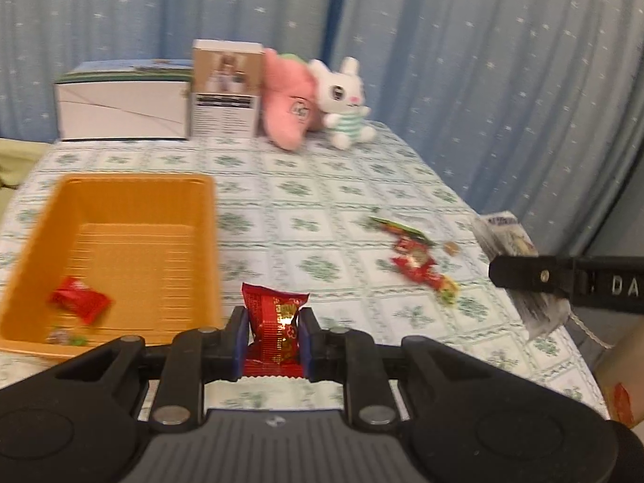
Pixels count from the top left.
> If the pink plush is struck on the side facing toward the red snack packet at (73, 293), which way does it get knocked from the camera's view, right or left?
right
> If the pink plush were packed so it is in the same image column as the red snack packet at (73, 293), would that mean pushing it right?
no
> Does dragging the ribbed orange plastic tray at (136, 236) leftward take it away from the middle of the image?
yes
> At a constant speed, which of the pink plush or the red snack packet at (73, 293) would the camera reach sooner if heading straight for it?
the red snack packet
> If a ripple spread out evenly in all directions from the camera, which object would it pass second, the pink plush or the red snack packet at (73, 293)?
the pink plush
> In pixel coordinates where y counts downward from the top row, which of the red snack packet at (73, 293) or the pink plush has the smaller y value?
the pink plush
